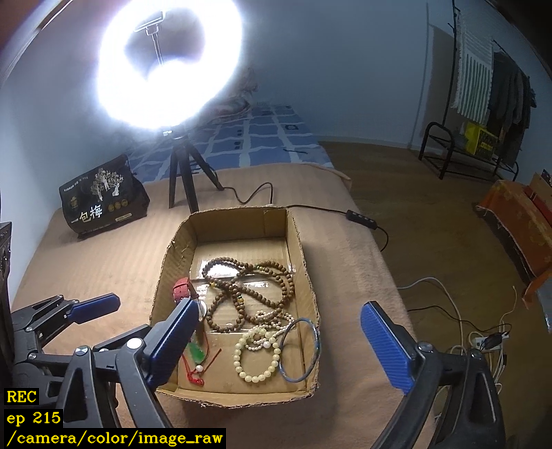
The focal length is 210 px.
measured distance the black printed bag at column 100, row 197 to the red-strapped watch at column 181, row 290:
365 mm
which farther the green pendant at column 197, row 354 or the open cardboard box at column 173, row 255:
the open cardboard box
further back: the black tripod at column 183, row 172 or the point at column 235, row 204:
the point at column 235, row 204
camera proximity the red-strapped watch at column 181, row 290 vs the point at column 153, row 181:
the red-strapped watch at column 181, row 290
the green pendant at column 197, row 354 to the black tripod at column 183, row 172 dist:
307 mm
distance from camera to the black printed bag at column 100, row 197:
360 mm
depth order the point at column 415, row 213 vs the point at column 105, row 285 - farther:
the point at column 415, row 213
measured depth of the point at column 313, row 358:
170 mm
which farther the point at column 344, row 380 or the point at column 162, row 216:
the point at column 162, row 216
